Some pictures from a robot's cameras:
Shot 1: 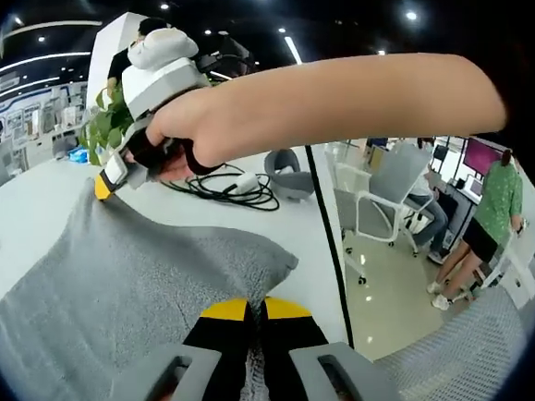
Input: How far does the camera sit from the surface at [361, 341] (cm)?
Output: 90.0
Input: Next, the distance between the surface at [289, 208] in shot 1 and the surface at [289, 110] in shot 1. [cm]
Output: 34.7
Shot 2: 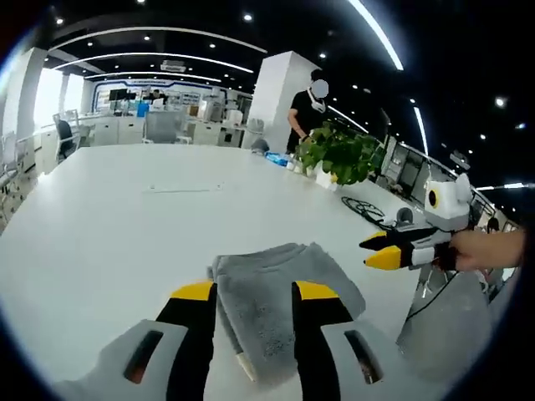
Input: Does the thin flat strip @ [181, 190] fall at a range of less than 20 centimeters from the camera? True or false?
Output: false
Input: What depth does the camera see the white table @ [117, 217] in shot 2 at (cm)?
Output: 27.9
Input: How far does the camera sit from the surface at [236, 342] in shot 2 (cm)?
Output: 16.1
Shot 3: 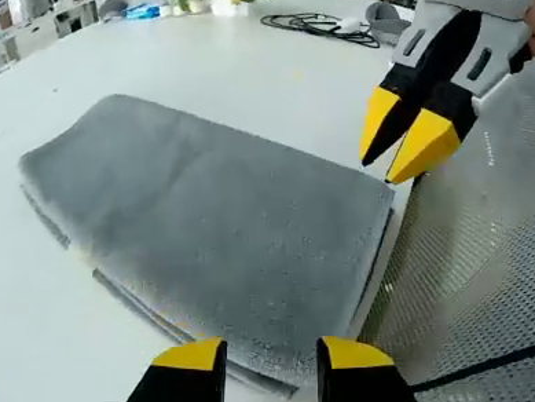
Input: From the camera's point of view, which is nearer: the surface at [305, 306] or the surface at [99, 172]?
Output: surface at [305, 306]
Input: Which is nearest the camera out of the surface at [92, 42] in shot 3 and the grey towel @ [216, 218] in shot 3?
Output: grey towel @ [216, 218] in shot 3
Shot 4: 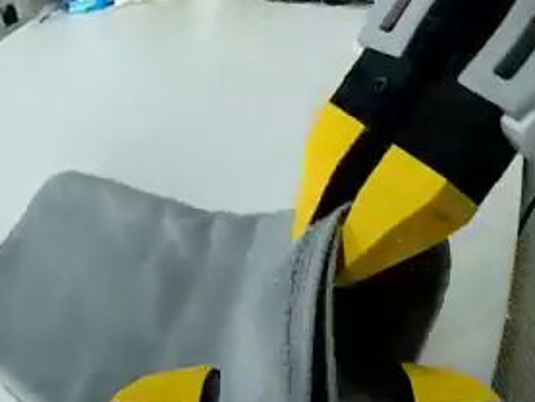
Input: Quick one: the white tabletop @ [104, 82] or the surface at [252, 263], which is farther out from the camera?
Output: white tabletop @ [104, 82]
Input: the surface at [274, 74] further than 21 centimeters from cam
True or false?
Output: true
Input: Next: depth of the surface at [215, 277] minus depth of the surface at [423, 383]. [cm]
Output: 15.6
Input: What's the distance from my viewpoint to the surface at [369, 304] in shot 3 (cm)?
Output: 18.6
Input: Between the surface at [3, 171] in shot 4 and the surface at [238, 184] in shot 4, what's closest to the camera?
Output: surface at [238, 184] in shot 4
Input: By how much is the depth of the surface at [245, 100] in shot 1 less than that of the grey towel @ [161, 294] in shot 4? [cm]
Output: 14.4
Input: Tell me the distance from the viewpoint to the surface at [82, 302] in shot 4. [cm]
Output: 25.4
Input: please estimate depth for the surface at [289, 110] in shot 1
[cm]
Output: 9.8
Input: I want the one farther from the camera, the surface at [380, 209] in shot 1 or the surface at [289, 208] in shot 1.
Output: surface at [380, 209] in shot 1
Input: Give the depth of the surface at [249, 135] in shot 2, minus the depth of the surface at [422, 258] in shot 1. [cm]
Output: 153.4
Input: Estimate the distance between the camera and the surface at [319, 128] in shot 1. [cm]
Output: 10.3
